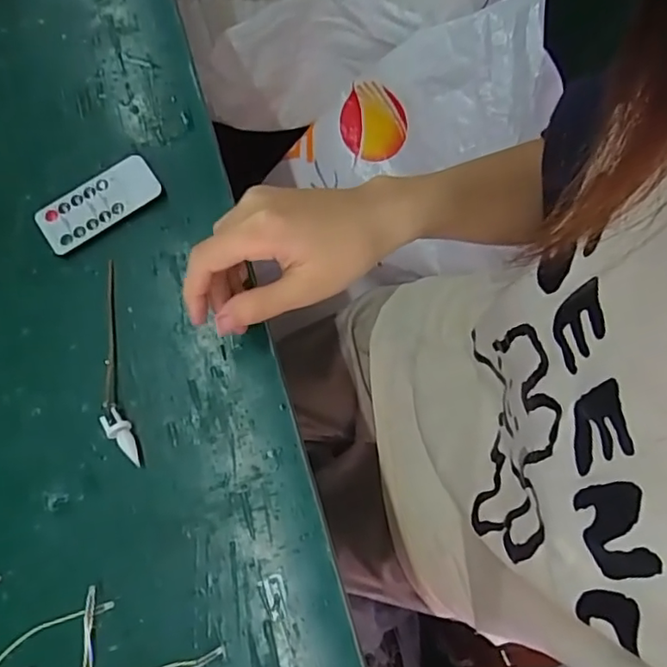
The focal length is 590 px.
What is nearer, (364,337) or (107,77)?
(107,77)

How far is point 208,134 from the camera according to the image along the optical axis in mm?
437

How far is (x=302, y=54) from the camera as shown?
722 mm

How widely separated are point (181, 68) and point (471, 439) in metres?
0.380

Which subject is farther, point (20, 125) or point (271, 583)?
point (20, 125)

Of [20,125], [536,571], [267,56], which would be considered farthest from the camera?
[267,56]

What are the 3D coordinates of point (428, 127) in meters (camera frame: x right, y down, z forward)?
(0.103, -0.223, 0.641)

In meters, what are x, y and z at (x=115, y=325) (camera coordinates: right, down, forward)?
(-0.145, -0.005, 0.392)

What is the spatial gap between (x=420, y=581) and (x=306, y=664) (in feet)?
0.937

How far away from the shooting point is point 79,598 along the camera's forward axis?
13.72 inches

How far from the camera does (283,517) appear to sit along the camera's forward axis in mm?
359

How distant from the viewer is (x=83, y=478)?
36.7 cm

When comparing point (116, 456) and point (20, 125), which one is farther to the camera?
point (20, 125)

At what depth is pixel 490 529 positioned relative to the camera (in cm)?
41.7

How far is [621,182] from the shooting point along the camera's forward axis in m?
0.182

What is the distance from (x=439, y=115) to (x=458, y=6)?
0.292m

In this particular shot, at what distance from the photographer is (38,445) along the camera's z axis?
372 mm

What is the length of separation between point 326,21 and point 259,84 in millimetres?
106

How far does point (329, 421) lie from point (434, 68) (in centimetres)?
39.6

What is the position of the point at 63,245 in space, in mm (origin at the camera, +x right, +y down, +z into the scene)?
(-184, -60, 403)

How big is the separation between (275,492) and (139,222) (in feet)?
0.672

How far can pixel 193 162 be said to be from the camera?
0.423 m

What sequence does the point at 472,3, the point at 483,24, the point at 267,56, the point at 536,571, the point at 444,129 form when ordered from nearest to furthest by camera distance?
the point at 536,571 < the point at 483,24 < the point at 444,129 < the point at 267,56 < the point at 472,3
